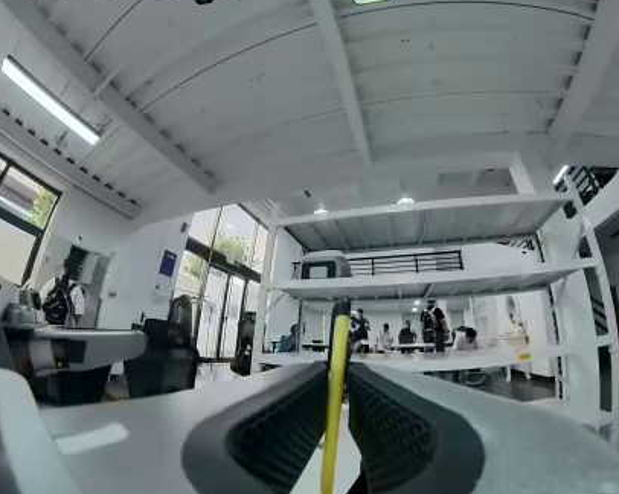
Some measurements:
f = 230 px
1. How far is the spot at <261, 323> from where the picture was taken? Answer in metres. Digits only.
1.25
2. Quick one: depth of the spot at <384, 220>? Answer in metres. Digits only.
1.37
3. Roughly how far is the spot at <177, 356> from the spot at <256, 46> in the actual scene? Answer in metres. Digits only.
2.14
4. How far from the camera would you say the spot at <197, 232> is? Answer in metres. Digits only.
5.04
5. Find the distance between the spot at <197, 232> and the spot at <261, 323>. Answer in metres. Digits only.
4.48
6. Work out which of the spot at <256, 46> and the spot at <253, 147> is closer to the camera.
spot at <256, 46>
